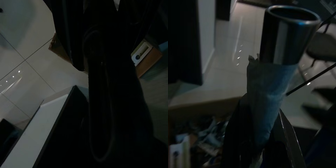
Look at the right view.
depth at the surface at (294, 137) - 75 millimeters.
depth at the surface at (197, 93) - 895 millimeters.
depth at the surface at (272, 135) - 67 millimeters.
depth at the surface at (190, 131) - 687 millimeters.
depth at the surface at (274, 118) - 63 millimeters.
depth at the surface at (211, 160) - 618 millimeters.
